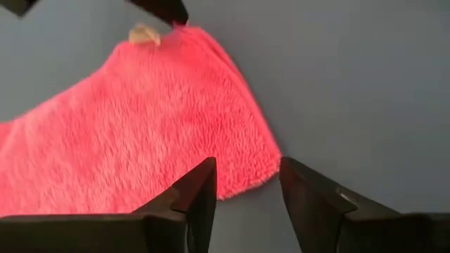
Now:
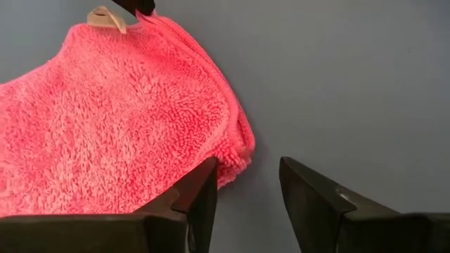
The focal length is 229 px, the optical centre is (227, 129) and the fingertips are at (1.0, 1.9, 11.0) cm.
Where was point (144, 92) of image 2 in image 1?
[176, 98]
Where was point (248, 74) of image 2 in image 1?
[268, 81]
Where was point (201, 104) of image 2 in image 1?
[224, 108]
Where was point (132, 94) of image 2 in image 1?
[165, 100]
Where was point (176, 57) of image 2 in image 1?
[204, 65]
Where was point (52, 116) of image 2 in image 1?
[97, 120]
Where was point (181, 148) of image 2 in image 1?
[206, 147]
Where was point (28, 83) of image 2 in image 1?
[77, 93]
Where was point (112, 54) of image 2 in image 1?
[149, 65]
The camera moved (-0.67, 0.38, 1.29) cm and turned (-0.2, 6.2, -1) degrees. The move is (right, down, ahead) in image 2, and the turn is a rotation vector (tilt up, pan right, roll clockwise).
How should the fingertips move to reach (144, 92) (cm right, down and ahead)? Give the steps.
Same point in image 1: (176, 98)
Lens distortion: small
With the camera's turn undone = (176, 98) rotated by (0.2, -6.2, 1) degrees = (150, 95)
Disparity in x = 150 - 144 = 6 px, too small to triangulate
Estimated depth ~ 14.9 cm
Right of the camera = (x - centre x) * depth / focal length = (144 - 227) * 14.9 / 229 = -5.4 cm
Down from the camera = (y - centre y) * depth / focal length = (92 - 129) * 14.9 / 229 = -2.4 cm
From the fingertips = (right, down, depth) - fingertips = (-5.4, -2.4, 14.9) - (1.0, 1.9, 11.0) = (-6.4, -4.3, 3.9) cm
Between the fingers? no
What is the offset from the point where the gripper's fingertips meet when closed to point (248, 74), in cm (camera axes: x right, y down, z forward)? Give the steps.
Same point in image 1: (268, 81)
Lens distortion: small
With the camera's turn undone = (268, 81) rotated by (0.2, -6.2, 1) degrees = (244, 81)
Disparity in y = 81 - 74 = 7 px, too small to triangulate
Estimated depth ~ 14.4 cm
Right of the camera = (x - centre x) * depth / focal length = (248 - 227) * 14.4 / 229 = 1.3 cm
Down from the camera = (y - centre y) * depth / focal length = (74 - 129) * 14.4 / 229 = -3.5 cm
From the fingertips = (right, down, depth) - fingertips = (1.3, -3.5, 14.4) - (1.0, 1.9, 11.0) = (0.3, -5.4, 3.4) cm
Between the fingers? no
